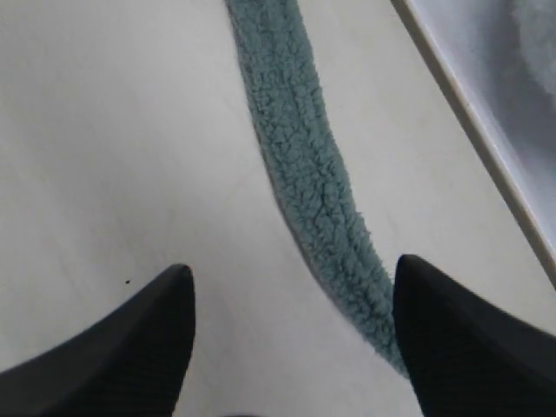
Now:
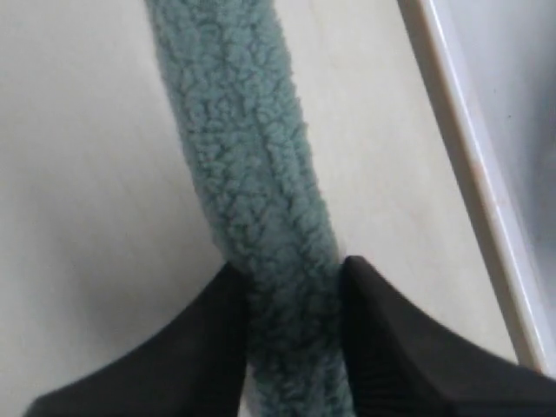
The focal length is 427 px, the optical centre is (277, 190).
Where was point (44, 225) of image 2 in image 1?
[200, 151]
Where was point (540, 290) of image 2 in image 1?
[514, 167]
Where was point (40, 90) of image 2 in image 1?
[191, 78]
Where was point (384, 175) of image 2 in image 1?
[392, 103]
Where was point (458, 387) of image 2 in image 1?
on the gripper
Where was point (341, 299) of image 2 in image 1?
on the gripper
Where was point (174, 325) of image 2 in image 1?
on the gripper
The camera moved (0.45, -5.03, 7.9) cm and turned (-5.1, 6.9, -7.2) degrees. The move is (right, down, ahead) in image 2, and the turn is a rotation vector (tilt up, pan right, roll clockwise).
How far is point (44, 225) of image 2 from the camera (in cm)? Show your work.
In image 1: (200, 151)
Lens distortion: small
With the camera's turn undone = (200, 151) rotated by (5.1, -6.9, 7.2) degrees = (152, 97)
Disparity in y = 97 - 225 = -128 px
Pixels from centre = 97 - 190 = -93 px
Depth = (focal length · move down - pixels from centre · move ahead) / disparity = (427 · (-5.03) - (-93) · 7.9) / (-128) = (-2147.81 - (-734.7)) / (-128) = -1413.11 / (-128) = 11.0 cm
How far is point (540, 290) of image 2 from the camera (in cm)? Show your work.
In image 1: (514, 167)
Lens distortion: small
With the camera's turn undone = (514, 167) rotated by (5.1, -6.9, 7.2) degrees = (455, 156)
Disparity in y = 156 - 290 = -134 px
Pixels from centre = 156 - 190 = -34 px
Depth = (focal length · move down - pixels from centre · move ahead) / disparity = (427 · (-5.03) - (-34) · 7.9) / (-134) = (-2147.81 - (-268.6)) / (-134) = -1879.21 / (-134) = 14.0 cm
